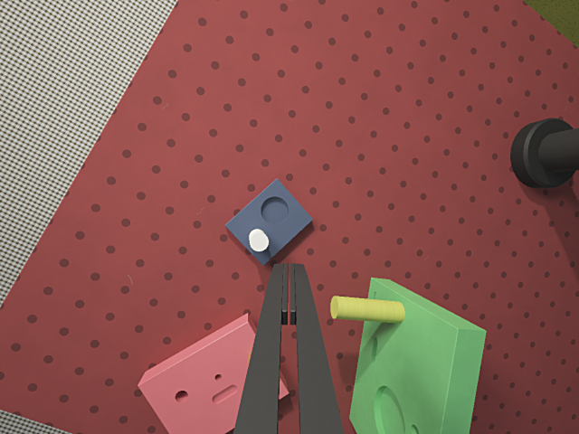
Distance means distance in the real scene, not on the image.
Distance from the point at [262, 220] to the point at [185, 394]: 206 millimeters
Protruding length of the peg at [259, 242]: 36 millimeters
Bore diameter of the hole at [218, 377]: 7 millimeters
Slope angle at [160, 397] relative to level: 0°
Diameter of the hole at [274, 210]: 31 millimeters
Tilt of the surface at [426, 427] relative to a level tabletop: 90°
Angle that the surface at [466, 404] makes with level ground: 0°
